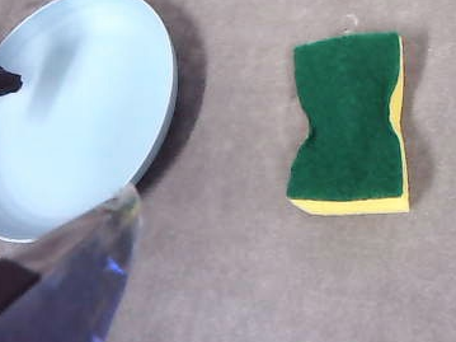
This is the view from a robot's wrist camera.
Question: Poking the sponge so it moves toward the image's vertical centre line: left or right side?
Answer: Right

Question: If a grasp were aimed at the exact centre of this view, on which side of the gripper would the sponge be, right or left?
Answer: Right

